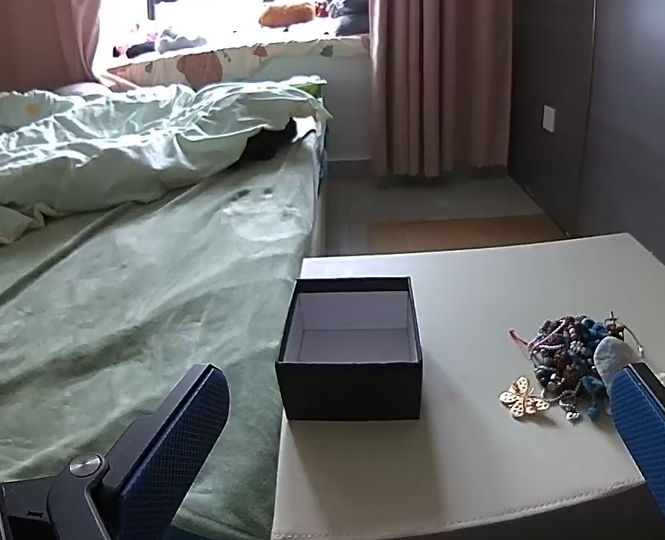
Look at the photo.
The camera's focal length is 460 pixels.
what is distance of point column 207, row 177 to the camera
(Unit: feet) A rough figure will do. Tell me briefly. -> Somewhere near 3ft.
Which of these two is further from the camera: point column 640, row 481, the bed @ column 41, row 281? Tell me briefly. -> The bed @ column 41, row 281 is farther.
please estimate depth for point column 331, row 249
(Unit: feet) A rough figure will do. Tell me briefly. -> The depth is 5ft.
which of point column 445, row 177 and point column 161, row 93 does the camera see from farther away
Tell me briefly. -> Point column 445, row 177 lies farther out.
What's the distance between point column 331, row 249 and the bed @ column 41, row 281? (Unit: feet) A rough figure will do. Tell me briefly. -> About 3ft, straight-line.
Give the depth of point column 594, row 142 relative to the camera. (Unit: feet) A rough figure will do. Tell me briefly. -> Its depth is about 4ft.
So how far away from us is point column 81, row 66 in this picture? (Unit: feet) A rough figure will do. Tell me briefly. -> Estimated at 5ft.
